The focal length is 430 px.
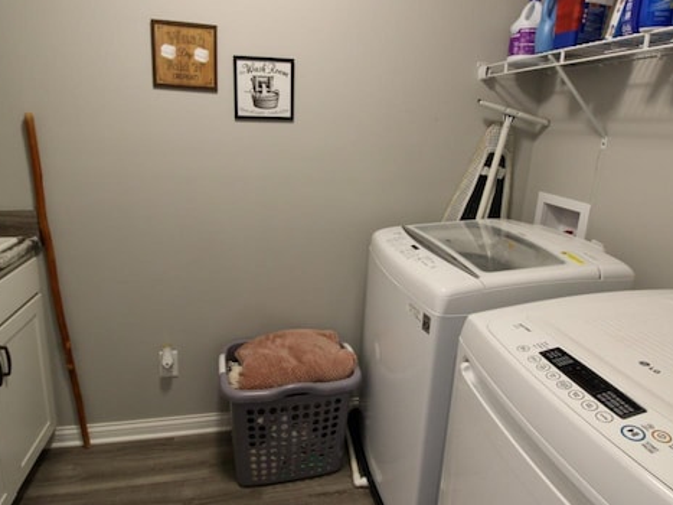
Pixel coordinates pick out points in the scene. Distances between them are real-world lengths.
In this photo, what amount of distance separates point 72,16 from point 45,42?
0.42ft

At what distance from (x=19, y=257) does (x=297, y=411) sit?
1110 millimetres

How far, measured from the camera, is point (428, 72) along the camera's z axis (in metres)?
1.72

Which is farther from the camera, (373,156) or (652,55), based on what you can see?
(373,156)

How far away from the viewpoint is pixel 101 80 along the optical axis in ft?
4.76

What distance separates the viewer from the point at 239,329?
184cm

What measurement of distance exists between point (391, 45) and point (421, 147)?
1.39 ft

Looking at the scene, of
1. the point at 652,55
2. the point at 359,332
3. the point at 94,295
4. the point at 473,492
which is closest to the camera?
the point at 473,492

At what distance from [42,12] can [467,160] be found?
1.67 metres

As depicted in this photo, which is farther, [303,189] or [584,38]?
[303,189]

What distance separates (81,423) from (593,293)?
6.38ft

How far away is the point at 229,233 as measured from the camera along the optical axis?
171cm

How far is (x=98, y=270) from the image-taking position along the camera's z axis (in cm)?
164

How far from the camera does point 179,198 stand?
1.63 m

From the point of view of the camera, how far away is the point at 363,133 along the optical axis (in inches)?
67.7

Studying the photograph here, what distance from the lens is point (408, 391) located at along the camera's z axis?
51.1 inches

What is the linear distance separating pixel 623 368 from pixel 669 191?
2.84 ft

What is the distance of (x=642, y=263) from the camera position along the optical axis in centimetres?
143

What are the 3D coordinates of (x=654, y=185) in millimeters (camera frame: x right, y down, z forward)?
(1001, -213, 1366)

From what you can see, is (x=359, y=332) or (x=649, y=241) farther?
(x=359, y=332)

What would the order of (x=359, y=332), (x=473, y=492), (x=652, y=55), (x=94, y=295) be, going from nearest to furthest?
(x=473, y=492) < (x=652, y=55) < (x=94, y=295) < (x=359, y=332)

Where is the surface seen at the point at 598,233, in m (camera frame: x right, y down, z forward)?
(0.95, -0.07, 1.58)

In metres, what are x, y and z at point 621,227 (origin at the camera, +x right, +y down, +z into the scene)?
(0.97, -0.09, 1.49)
